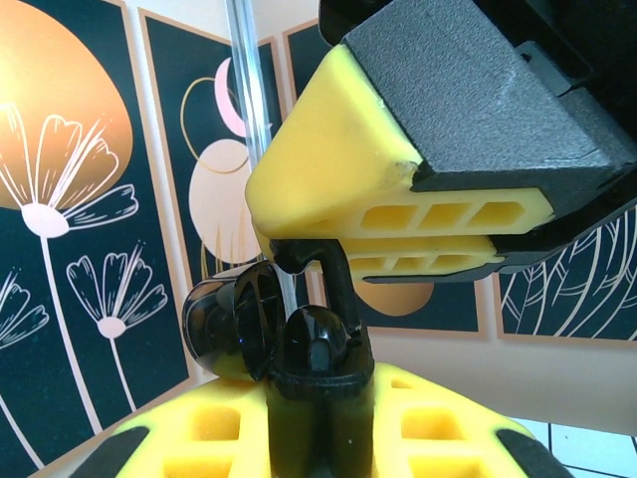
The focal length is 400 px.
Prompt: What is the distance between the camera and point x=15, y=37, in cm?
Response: 48.3 cm

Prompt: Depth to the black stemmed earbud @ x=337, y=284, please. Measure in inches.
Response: 3.5 in

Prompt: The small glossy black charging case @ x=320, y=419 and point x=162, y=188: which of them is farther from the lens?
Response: point x=162, y=188

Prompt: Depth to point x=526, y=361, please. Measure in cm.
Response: 67.3 cm

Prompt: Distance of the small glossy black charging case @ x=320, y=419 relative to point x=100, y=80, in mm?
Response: 655 mm

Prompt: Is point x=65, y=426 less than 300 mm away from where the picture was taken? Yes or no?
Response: no

